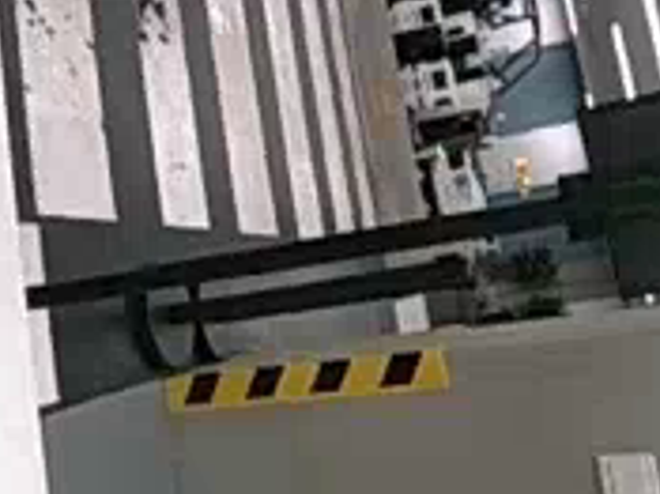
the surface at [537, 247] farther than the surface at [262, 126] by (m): 9.64
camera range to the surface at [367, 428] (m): 2.24
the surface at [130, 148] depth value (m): 2.38
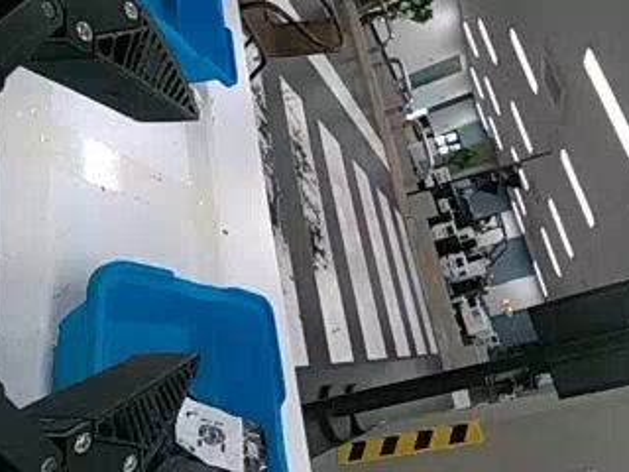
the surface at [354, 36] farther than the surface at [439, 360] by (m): 1.14
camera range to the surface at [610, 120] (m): 4.16
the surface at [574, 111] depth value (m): 5.17
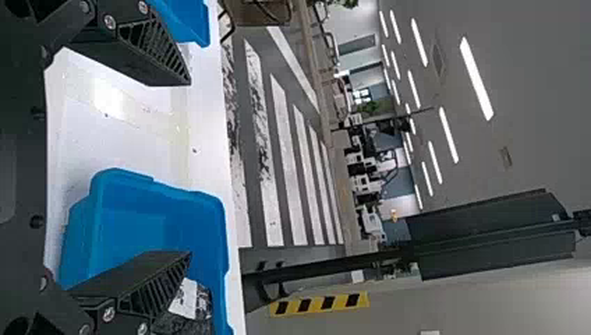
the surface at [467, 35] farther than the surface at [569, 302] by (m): 2.43
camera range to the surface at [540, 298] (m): 1.90
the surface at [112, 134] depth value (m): 0.42
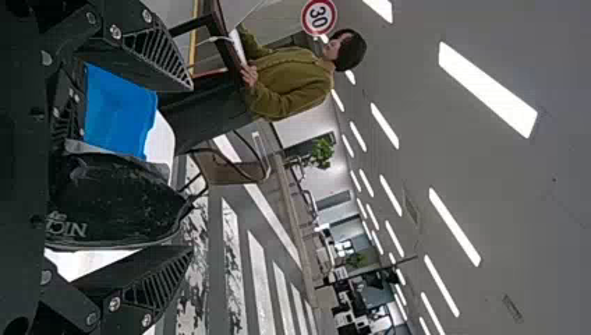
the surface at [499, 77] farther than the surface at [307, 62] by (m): 0.65
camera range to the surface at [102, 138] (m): 0.57
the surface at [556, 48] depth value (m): 1.87
